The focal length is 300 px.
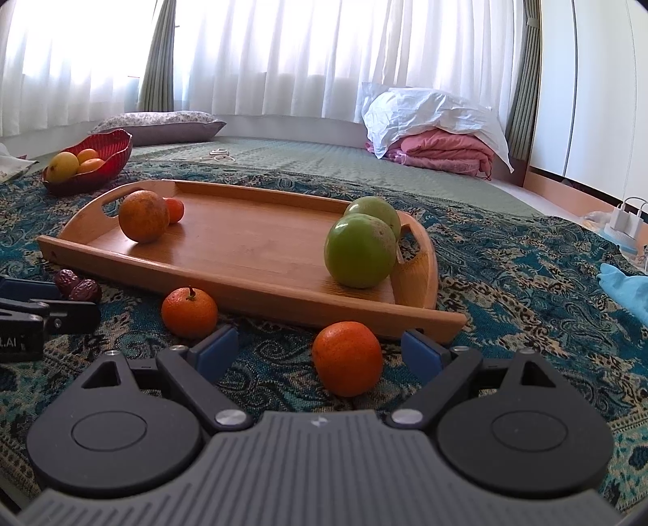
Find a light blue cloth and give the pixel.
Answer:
(626, 289)

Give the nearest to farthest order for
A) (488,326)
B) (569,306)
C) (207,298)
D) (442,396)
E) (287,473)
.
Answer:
(287,473), (442,396), (207,298), (488,326), (569,306)

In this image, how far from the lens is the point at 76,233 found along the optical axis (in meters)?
0.23

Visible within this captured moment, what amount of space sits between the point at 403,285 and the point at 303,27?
1.76 m

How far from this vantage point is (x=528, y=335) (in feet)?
0.65

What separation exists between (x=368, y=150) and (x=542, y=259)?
4.633ft

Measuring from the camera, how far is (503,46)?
124.3cm

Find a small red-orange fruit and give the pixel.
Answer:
(175, 209)

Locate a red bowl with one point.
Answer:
(114, 148)

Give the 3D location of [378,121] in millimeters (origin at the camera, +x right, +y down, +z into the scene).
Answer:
(285, -664, 1347)

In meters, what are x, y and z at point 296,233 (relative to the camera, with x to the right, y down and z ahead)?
(-0.025, -0.026, 0.327)

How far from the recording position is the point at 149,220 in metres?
0.24

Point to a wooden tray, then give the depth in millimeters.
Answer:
(251,243), 293 millimeters

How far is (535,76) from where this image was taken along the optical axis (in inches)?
46.40

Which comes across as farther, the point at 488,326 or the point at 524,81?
the point at 524,81

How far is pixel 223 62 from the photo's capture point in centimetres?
147.8

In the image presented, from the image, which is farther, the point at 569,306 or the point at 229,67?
the point at 229,67

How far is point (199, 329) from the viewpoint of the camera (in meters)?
0.17

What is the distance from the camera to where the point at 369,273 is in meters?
0.22

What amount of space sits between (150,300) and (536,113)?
192.6cm

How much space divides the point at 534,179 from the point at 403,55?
1.01 meters
